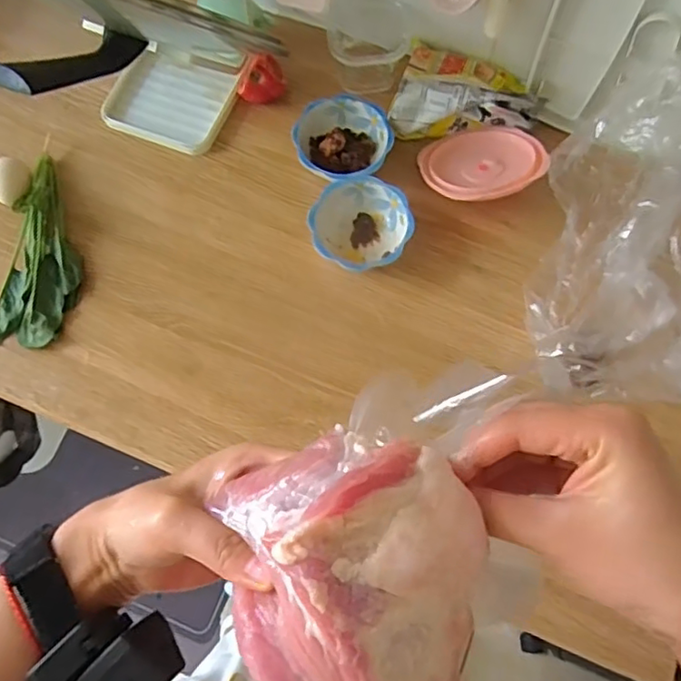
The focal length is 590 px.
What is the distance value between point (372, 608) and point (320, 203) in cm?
47.2

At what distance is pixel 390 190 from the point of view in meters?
0.620

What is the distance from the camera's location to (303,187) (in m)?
0.682

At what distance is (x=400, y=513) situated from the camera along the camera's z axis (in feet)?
0.709

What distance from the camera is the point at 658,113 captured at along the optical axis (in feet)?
1.865

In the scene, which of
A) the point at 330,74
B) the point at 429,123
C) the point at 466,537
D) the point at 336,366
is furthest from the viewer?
the point at 330,74

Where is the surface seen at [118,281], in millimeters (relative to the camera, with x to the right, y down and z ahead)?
(-244, -64, 649)

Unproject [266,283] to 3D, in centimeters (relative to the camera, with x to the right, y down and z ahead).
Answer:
(-7.7, -5.9, 61.5)

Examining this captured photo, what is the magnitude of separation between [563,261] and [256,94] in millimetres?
385

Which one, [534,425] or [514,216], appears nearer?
[534,425]

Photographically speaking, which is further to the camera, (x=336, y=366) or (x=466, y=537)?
(x=336, y=366)

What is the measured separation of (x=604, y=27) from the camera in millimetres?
588

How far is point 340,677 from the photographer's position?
0.208 metres

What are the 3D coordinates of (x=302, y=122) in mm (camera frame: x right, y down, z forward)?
(-41, -240, 650)

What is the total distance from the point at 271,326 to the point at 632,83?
0.436 meters

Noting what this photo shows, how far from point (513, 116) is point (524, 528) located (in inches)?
21.71

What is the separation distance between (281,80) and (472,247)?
28.8 centimetres

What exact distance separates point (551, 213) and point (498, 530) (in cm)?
51.5

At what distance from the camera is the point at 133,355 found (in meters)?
0.639

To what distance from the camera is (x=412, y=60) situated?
2.184ft

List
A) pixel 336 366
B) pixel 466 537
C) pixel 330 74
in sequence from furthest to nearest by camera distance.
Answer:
pixel 330 74
pixel 336 366
pixel 466 537

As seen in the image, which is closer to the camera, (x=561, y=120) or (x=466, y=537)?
(x=466, y=537)

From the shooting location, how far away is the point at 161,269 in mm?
645
